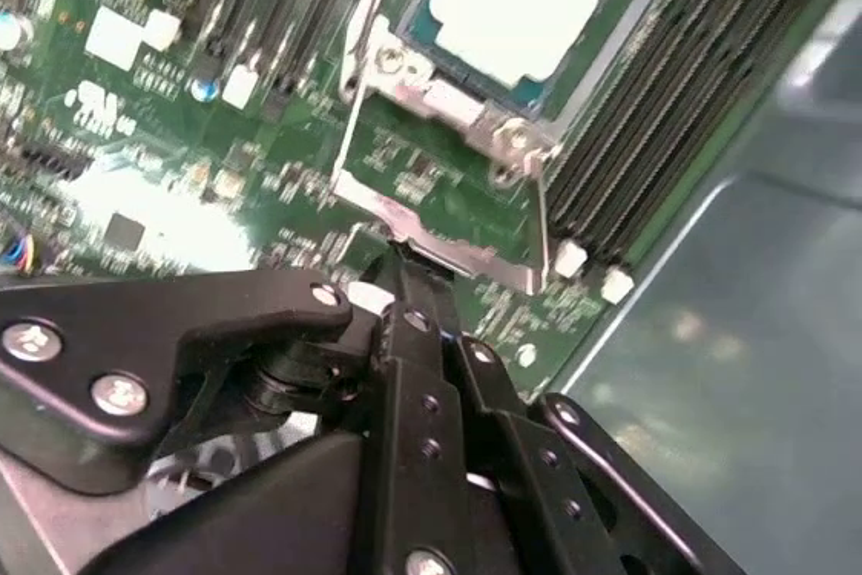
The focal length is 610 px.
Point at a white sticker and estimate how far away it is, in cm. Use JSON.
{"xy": [114, 42], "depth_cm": 17.3}
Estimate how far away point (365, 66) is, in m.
0.178
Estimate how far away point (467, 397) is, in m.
0.115
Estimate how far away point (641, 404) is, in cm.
19.4
